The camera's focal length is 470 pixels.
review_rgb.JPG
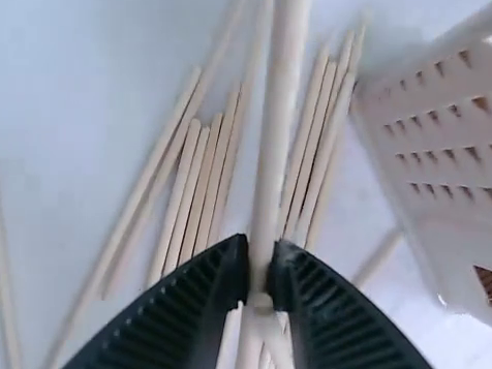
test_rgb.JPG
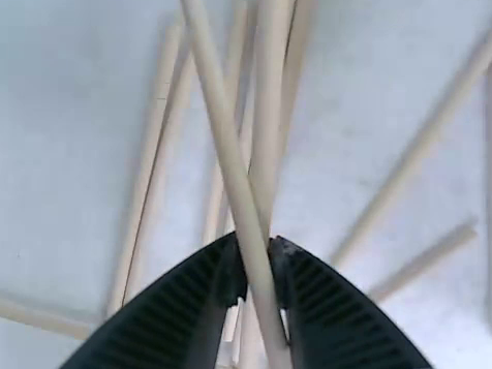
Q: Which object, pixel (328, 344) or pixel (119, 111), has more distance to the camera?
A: pixel (119, 111)
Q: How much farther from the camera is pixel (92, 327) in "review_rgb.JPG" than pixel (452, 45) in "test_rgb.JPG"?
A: 7.7 cm
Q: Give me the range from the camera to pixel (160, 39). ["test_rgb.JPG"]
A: 16.9 cm
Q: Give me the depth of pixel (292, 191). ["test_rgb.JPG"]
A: 18.9 cm
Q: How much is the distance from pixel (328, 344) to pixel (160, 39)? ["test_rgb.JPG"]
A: 12.2 cm
